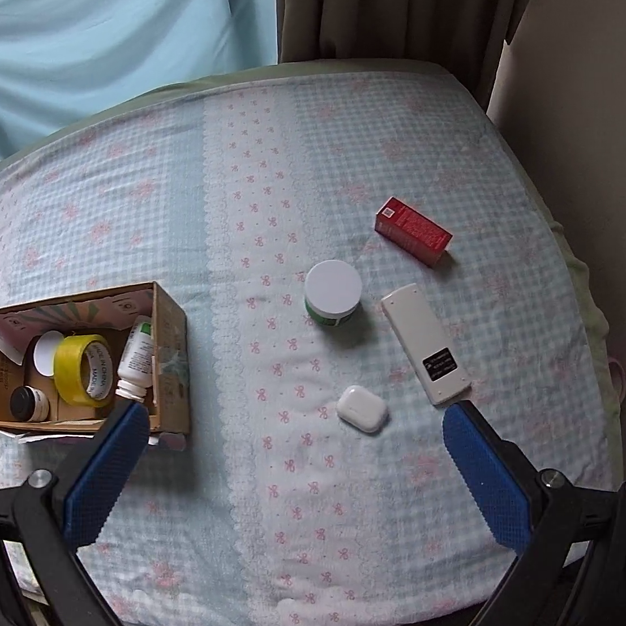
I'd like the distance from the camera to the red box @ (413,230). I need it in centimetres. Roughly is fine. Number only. 45
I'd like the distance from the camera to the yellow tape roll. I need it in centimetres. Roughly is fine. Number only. 38
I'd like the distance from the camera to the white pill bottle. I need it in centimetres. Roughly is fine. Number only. 40
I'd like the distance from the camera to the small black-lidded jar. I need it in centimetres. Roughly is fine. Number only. 38
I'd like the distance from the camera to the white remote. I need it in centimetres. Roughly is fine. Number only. 41
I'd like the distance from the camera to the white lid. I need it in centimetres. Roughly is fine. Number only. 41
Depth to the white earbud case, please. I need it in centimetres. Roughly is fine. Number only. 40
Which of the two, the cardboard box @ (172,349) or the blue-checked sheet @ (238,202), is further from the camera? blue-checked sheet
